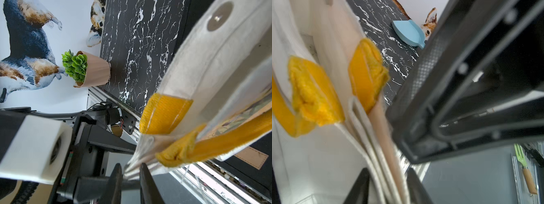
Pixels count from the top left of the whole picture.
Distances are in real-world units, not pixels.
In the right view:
From point (515, 175), how far is point (392, 40)? Reply in plain English.

~26.4 inches

Point (402, 201) and point (515, 175): which one is nearer to the camera? Reply in plain English.

Point (402, 201) is nearer.

point (531, 189) further than 20 inches from cam
Yes or no?

Yes.

What depth does the camera see point (403, 72) at? Reply in plain English.

Roughly 17.9 inches.

Depth reading at point (392, 40)? Reply in plain English.

19.1 inches from the camera.

Looking at this photo, what's the depth of point (348, 201)? Reply in plain English.

It's 2.3 inches away.

dist point (377, 34) to point (403, 72)? Reply in plain English.

About 6.0 inches, straight-line.

